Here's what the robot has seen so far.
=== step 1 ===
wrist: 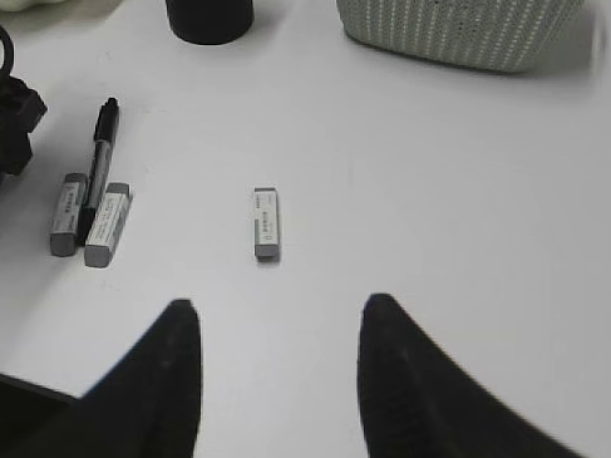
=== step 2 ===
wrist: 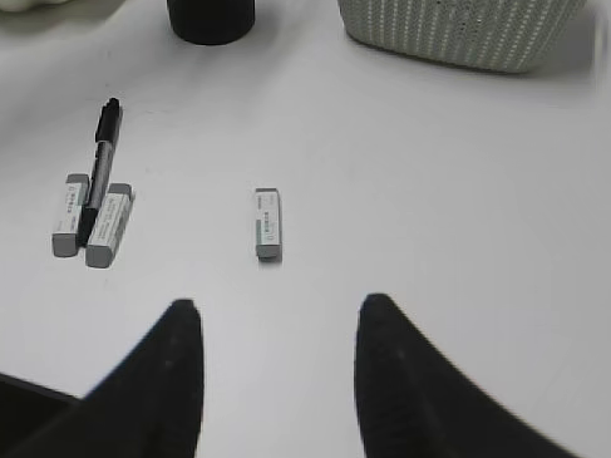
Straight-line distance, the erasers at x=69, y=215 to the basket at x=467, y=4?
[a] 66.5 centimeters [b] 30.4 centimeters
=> [b]
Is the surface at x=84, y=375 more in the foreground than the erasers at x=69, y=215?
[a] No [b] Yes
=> [b]
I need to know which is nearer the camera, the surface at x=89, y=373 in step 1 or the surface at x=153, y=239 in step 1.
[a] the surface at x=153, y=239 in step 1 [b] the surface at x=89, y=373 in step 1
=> [b]
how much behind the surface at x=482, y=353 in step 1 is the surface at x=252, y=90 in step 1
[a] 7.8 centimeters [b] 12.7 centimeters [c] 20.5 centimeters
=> [b]
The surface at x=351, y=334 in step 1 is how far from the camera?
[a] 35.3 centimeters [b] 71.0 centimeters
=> [a]
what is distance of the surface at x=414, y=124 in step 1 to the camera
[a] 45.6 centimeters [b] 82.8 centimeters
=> [a]
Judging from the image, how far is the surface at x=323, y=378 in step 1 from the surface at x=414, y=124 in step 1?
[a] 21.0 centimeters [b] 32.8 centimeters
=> [a]
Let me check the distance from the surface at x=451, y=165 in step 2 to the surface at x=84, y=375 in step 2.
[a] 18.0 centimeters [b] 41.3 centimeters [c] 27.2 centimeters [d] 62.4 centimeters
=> [c]
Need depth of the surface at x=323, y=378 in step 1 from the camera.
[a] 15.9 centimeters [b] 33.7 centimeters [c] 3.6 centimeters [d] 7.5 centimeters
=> [b]
